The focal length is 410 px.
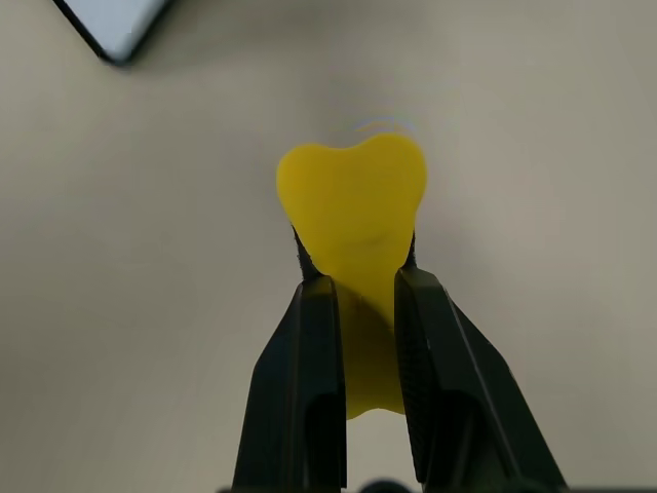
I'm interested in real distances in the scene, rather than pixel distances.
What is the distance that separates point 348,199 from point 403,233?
0.60 inches

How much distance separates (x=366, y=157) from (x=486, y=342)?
4.8 centimetres

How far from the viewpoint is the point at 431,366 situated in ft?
0.21

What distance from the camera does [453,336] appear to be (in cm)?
6.8

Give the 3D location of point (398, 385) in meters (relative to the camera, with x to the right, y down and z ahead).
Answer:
(0.018, 0.033, 0.097)

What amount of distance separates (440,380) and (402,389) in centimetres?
2.6

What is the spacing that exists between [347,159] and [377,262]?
0.03 metres

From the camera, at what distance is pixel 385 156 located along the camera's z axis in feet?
0.31

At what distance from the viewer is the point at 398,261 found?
94 millimetres

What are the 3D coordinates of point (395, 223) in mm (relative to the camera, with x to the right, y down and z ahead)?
(17, -5, 93)

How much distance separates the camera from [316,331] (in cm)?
7.0

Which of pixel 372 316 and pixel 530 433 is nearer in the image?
pixel 530 433

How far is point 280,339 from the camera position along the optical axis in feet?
0.23

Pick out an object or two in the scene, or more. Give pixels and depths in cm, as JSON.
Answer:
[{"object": "yellow eraser", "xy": [353, 204], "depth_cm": 9.2}]

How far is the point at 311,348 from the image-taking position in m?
0.07

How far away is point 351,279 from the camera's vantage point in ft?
0.30

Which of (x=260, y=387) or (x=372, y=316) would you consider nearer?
(x=260, y=387)
